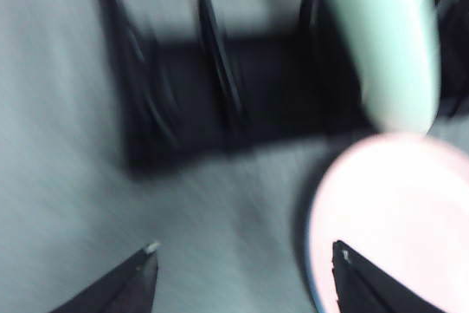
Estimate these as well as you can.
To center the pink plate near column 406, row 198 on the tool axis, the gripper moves 14 cm right and 8 cm down.
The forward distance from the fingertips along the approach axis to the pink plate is 20 cm.
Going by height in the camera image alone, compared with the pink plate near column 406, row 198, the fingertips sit lower.
